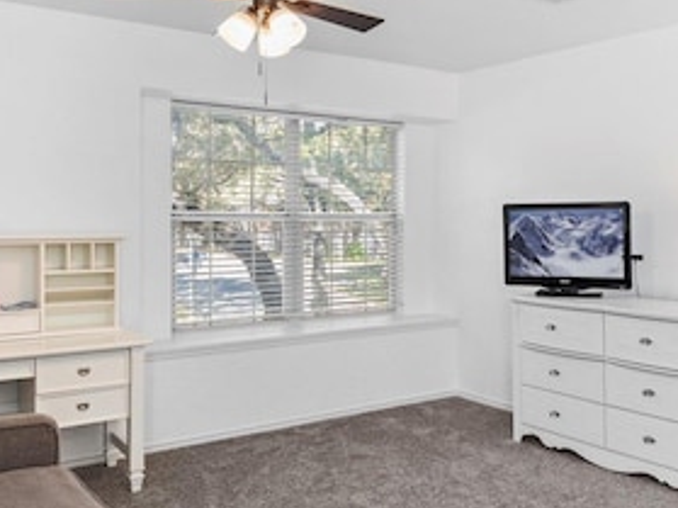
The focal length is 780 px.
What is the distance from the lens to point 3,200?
418 centimetres

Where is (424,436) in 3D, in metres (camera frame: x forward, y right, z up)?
(4.75, 0.52, -1.08)

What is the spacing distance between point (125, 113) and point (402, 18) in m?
1.63

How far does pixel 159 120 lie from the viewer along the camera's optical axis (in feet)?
15.5

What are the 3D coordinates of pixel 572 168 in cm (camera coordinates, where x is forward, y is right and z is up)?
(485, 150, 54)

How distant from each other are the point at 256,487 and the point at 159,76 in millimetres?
2298

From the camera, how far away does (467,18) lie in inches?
162

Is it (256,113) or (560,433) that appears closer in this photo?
(560,433)

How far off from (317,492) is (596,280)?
1.91 m

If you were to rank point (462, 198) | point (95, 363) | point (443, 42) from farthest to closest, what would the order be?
point (462, 198)
point (443, 42)
point (95, 363)

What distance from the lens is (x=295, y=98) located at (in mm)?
5039

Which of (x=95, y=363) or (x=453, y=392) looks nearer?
(x=95, y=363)

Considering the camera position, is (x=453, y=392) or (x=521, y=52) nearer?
(x=521, y=52)

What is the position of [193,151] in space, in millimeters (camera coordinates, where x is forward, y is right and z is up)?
(4953, -888, 642)

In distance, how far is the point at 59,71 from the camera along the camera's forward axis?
4265 millimetres

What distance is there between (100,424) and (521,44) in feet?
10.6

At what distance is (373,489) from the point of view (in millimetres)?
3881

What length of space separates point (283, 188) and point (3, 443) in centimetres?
288

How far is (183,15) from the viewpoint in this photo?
424cm

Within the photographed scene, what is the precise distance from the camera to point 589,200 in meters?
4.75

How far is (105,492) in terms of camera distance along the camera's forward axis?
156 inches

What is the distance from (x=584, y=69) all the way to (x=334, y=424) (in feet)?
8.97

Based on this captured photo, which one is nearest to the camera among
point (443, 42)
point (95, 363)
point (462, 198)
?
point (95, 363)
